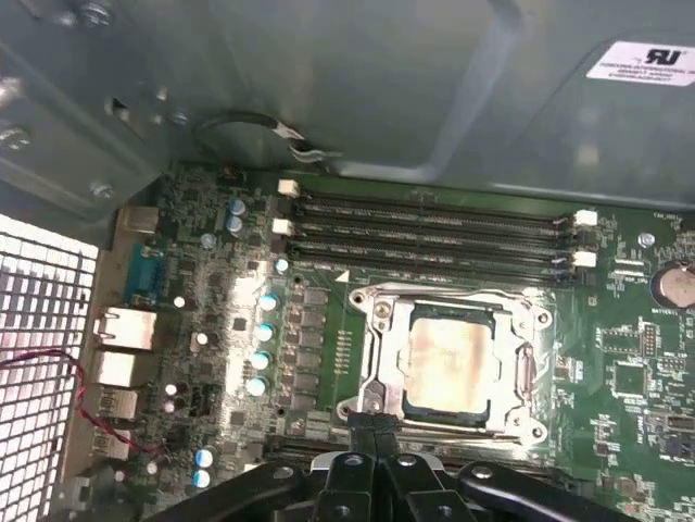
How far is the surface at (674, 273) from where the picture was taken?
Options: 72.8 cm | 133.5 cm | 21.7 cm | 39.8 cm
21.7 cm
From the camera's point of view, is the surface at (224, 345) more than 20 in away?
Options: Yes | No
No
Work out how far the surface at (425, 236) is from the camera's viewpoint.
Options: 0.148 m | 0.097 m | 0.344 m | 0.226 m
0.226 m
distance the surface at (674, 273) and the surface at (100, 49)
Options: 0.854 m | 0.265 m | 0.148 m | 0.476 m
0.265 m
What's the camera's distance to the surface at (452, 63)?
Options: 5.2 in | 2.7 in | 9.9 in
5.2 in
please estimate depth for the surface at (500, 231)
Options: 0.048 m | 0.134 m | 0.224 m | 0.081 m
0.224 m
